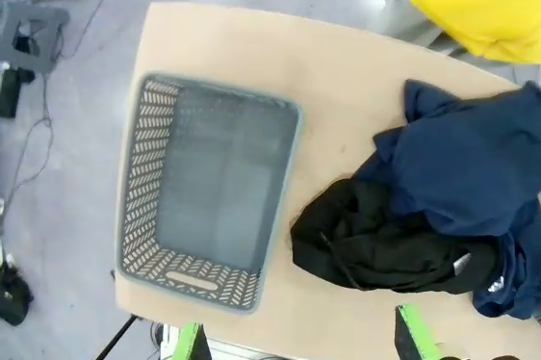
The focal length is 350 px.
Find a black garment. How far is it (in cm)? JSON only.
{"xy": [375, 248], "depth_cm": 49.9}
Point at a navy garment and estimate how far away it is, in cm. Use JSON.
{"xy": [472, 167], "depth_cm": 43.6}
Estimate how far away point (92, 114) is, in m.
1.385
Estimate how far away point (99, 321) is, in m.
1.712
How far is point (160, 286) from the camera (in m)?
0.478
